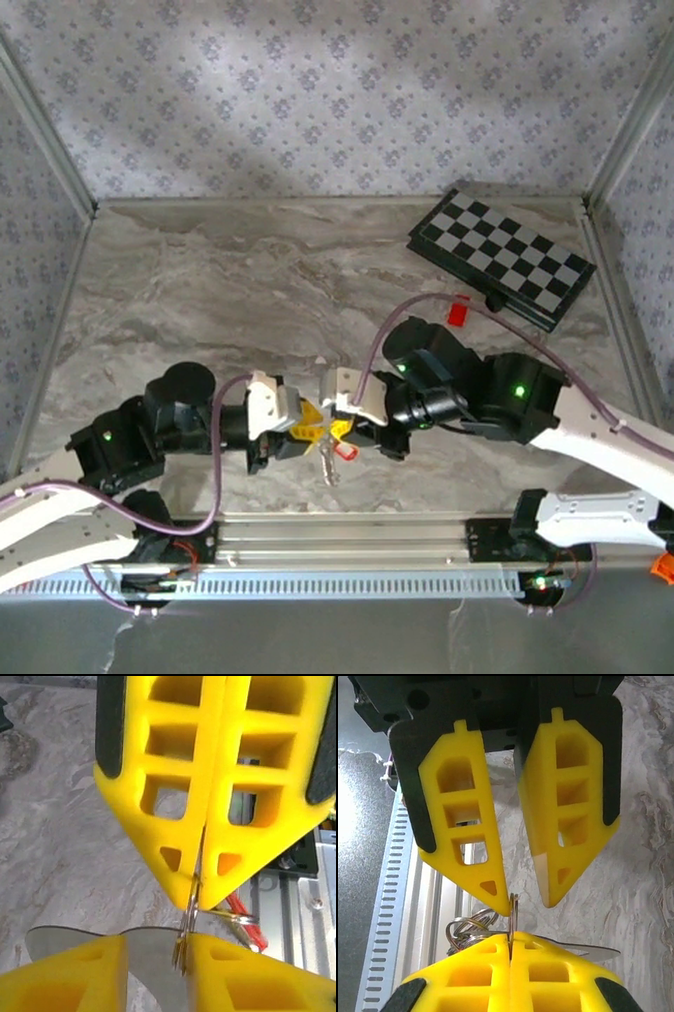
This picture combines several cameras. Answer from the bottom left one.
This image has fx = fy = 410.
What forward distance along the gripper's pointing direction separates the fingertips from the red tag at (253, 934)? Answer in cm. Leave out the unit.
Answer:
21.9
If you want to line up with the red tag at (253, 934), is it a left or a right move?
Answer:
right
